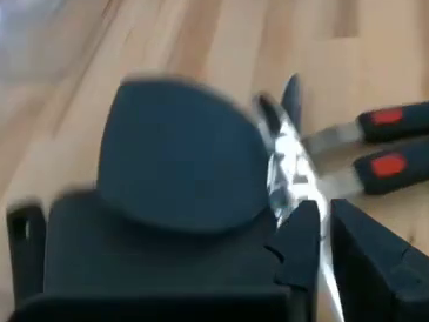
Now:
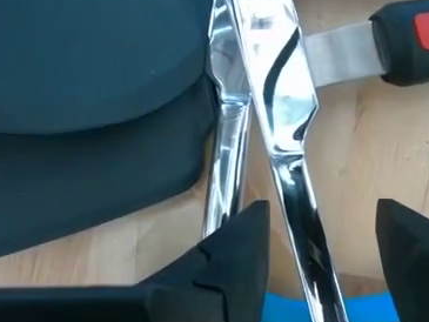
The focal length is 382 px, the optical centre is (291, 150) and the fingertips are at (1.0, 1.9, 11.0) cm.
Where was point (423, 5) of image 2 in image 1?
[378, 154]
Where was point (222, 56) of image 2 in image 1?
[278, 202]
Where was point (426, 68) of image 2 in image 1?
[384, 185]
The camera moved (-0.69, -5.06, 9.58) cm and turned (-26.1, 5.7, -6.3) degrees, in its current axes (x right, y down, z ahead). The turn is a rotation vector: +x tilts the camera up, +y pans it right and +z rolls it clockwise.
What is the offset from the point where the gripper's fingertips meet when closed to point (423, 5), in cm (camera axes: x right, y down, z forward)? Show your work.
In image 1: (378, 154)
Lens distortion: small
Corrected for the turn = (378, 154) rotated by (26.1, -5.7, 6.3) degrees = (354, -21)
Disparity in x = 354 - 423 = -69 px
Pixels from centre = 354 - 291 = 63 px
Depth = (focal length * move right - pixels from centre * move ahead) / disparity = (382 * (-0.69) - 63 * 9.58) / (-69) = (-263.58 - 603.54) / (-69) = -867.12 / (-69) = 12.6 cm
Right of the camera = (x - centre x) * depth / focal length = (423 - 291) * 12.6 / 382 = 4.4 cm
Down from the camera = (y - centre y) * depth / focal length = (5 - 150) * 12.6 / 382 = -4.8 cm
From the fingertips = (right, down, depth) - fingertips = (4.4, -4.8, 12.6) - (1.0, 1.9, 11.0) = (3.4, -6.7, 1.6) cm
Would closing now pinch that exact spot? no
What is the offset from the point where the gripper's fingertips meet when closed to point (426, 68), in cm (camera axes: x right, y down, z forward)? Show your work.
In image 1: (384, 185)
Lens distortion: small
Corrected for the turn = (384, 185) rotated by (26.1, -5.7, 6.3) degrees = (354, 14)
Disparity in x = 354 - 426 = -72 px
Pixels from centre = 354 - 291 = 63 px
Depth = (focal length * move right - pixels from centre * move ahead) / disparity = (382 * (-0.69) - 63 * 9.58) / (-72) = (-263.58 - 603.54) / (-72) = -867.12 / (-72) = 12.0 cm
Right of the camera = (x - centre x) * depth / focal length = (426 - 291) * 12.0 / 382 = 4.2 cm
Down from the camera = (y - centre y) * depth / focal length = (68 - 150) * 12.0 / 382 = -2.6 cm
From the fingertips = (right, down, depth) - fingertips = (4.2, -2.6, 12.0) - (1.0, 1.9, 11.0) = (3.2, -4.5, 1.0) cm
Would closing now pinch that exact spot? no
